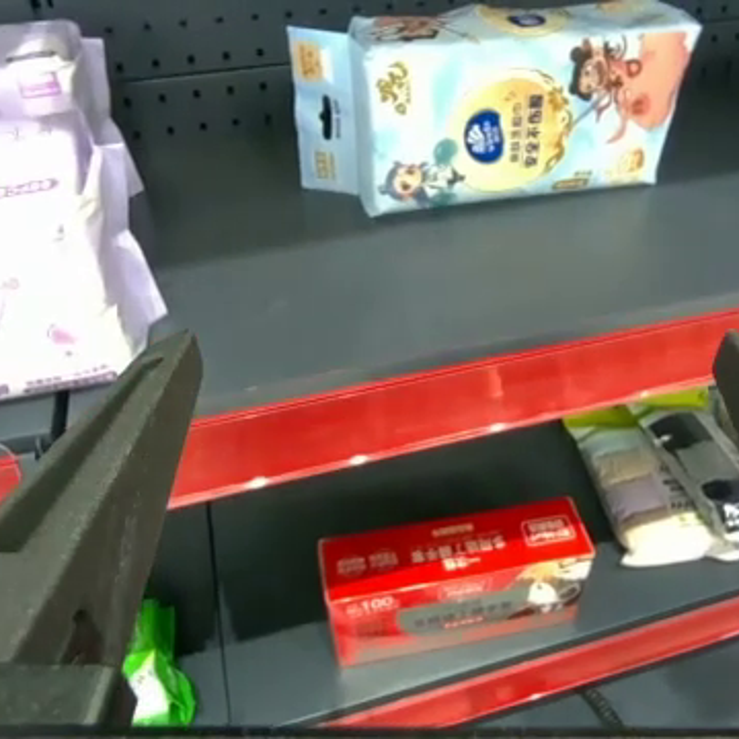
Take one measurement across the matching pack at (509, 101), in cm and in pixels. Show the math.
Actual size ≈ 24.5 cm
Edge pixels: (296, 123), (678, 85)
Apparent size = √((678 − 296)² + (123 − 85)²) = 384 px
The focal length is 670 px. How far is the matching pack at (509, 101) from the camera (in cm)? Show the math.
Depth = focal length × actual size / apparent size = 670 × 24.5 / 384 = 42.7 cm
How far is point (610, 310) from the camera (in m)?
0.357
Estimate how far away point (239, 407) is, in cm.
31.5
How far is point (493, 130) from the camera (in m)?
0.409
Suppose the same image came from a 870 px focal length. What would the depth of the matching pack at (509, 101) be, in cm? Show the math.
Depth = focal length × actual size / apparent size = 870 × 24.5 / 384 = 55.5 cm
